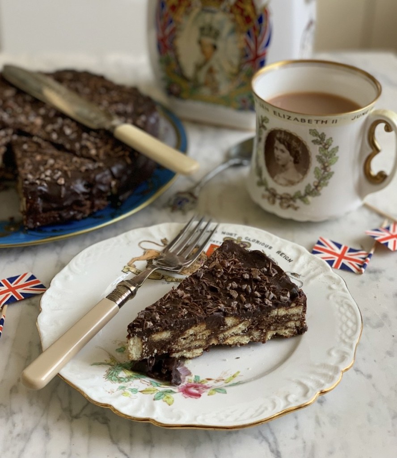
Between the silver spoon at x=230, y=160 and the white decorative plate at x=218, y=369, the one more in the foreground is the white decorative plate.
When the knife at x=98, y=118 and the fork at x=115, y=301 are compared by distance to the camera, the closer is the fork.
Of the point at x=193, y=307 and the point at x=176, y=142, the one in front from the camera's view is the point at x=193, y=307.
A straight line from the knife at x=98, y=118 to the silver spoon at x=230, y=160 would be 10.1 cm long.
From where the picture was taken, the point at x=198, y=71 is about 63.1 cm away.
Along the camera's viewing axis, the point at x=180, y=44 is 62.3 cm out.
